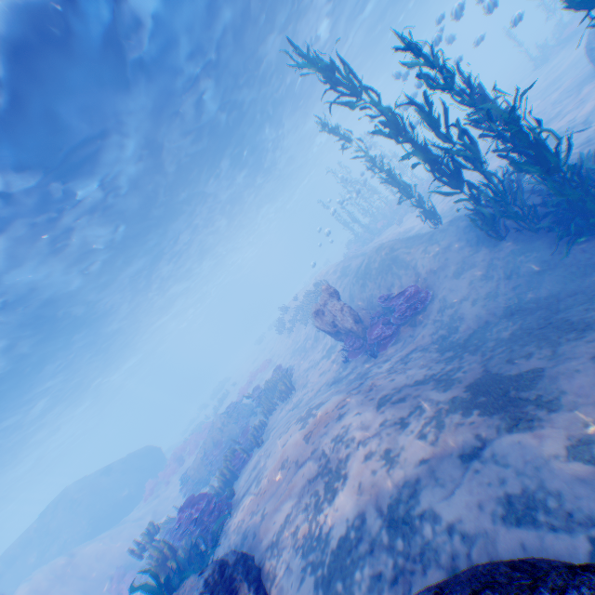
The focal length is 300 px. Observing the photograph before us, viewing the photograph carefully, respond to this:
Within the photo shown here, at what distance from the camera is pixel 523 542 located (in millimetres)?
2742

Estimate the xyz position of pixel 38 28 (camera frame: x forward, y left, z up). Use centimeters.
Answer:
(698, 608, 632)

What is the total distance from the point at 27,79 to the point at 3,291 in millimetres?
8761

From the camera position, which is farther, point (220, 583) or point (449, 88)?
point (449, 88)

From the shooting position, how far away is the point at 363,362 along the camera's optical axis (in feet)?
37.0

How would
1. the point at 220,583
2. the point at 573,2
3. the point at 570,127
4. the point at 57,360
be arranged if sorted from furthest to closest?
1. the point at 57,360
2. the point at 570,127
3. the point at 573,2
4. the point at 220,583

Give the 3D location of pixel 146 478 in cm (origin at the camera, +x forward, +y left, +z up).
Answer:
(2747, 1395, -1670)

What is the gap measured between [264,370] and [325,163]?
48565 mm

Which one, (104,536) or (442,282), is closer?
(442,282)

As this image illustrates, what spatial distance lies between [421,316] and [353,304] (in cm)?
519

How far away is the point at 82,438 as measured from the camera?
5872cm

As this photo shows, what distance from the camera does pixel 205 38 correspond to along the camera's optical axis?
447 inches

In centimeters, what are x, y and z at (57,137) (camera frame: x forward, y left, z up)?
(930, 751, 501)

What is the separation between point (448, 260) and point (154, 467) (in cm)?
3156

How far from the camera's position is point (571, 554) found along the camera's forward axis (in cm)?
250

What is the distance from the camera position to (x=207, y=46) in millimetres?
11727

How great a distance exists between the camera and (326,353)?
16047 millimetres

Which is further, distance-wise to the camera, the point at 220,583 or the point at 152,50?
the point at 152,50

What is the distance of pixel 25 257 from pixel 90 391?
104 feet

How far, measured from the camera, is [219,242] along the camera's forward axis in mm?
35812

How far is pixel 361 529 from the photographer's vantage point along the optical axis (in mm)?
4012

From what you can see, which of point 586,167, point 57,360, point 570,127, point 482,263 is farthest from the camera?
point 57,360

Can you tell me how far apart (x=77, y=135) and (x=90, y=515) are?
2923 centimetres
